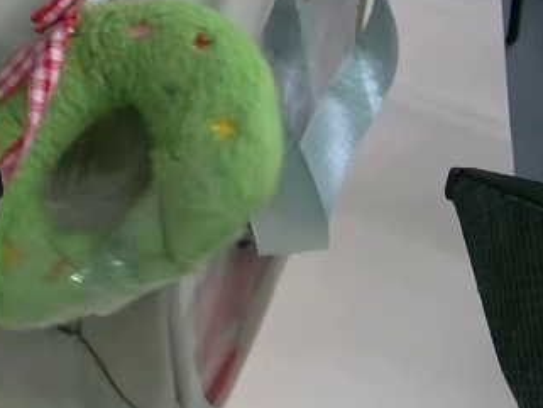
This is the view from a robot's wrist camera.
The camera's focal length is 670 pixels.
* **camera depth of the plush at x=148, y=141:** 0.128m
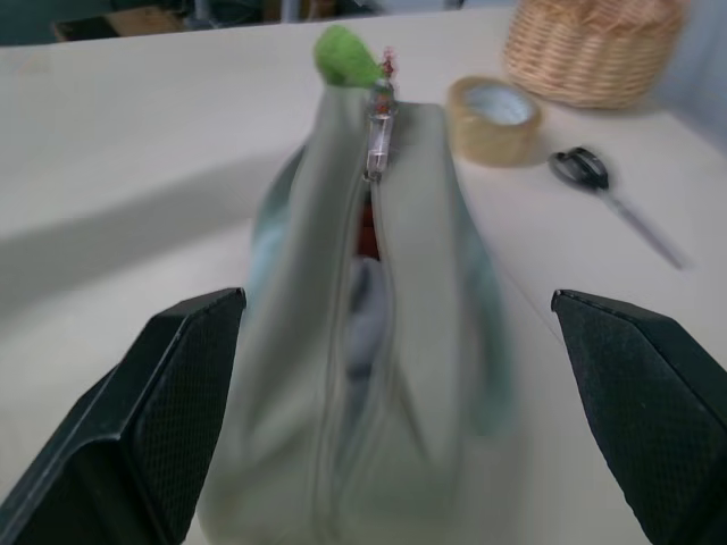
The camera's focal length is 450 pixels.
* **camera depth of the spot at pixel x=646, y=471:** 0.069m
